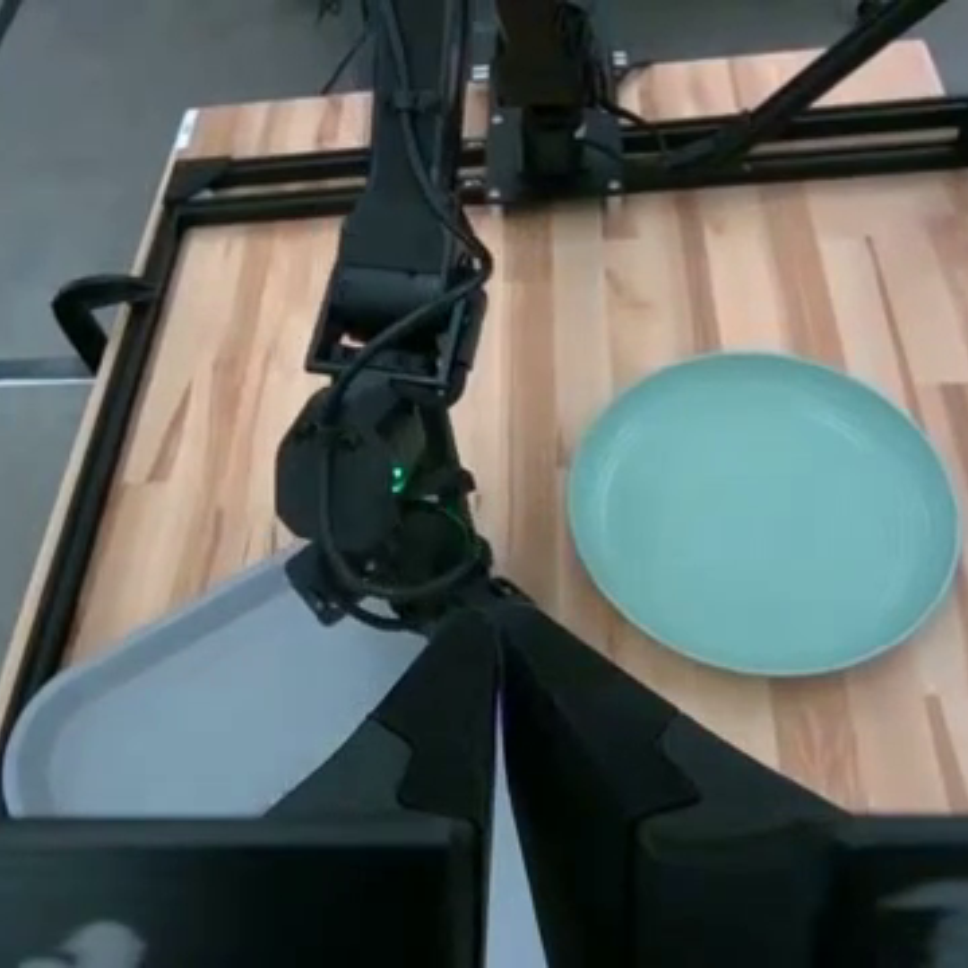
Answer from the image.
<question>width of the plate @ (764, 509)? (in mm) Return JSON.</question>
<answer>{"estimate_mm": 249}</answer>
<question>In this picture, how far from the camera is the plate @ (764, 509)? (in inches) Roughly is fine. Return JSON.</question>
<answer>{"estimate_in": 24}</answer>
